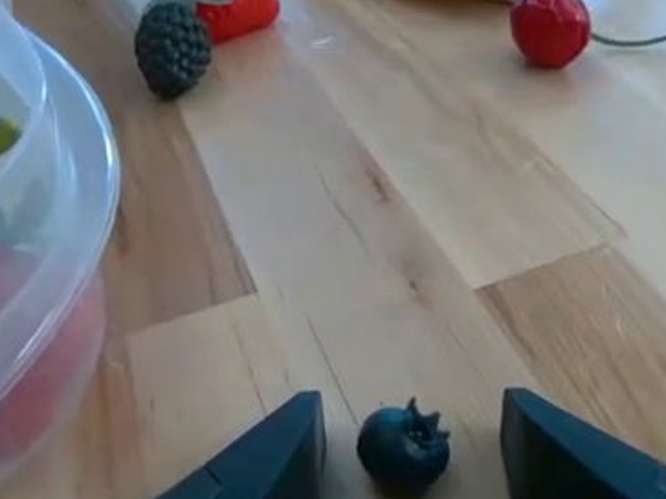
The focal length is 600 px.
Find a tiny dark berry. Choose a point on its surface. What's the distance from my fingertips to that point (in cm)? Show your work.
Where the fingertips would meet: pixel (421, 417), depth ≈ 10.9 cm
Tiny dark berry: pixel (404, 448), depth ≈ 10.0 cm
Forward = object depth − fingertip depth = 10.0 − 10.9 = -0.9 cm
Right of the fingertips ≈ -0.4 cm
Down from the fingertips ≈ 0.4 cm
Distance = √(forward² + right² + down²) = √((-0.9)² + (-0.4)² + 0.4²) = 1.1 cm
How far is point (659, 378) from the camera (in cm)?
11.7
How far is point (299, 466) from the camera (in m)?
0.085
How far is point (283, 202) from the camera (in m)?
0.150
